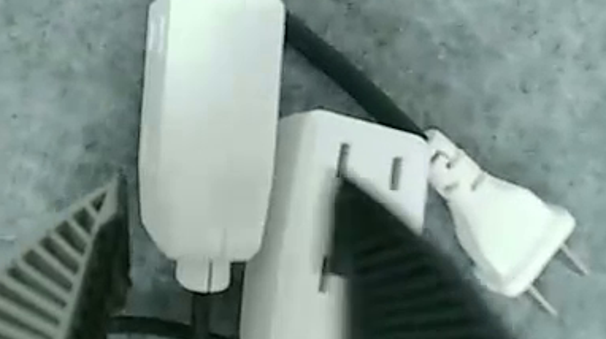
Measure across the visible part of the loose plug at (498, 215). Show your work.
Actual span ≈ 2.1 cm
Edge pixels: (471, 260), (517, 185)
Span in pixels = √((517 − 471)² + (260 − 185)²) = 88 px
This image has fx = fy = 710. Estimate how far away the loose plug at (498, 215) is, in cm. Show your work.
Distance = focal length × actual span ÷ span in pixels = 710 × 2.1 ÷ 88 = 16.9 cm
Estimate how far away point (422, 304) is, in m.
0.09
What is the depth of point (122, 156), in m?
0.15
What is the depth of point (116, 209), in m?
0.12
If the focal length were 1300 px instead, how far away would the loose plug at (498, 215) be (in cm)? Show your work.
Distance = focal length × actual span ÷ span in pixels = 1300 × 2.1 ÷ 88 = 31.0 cm
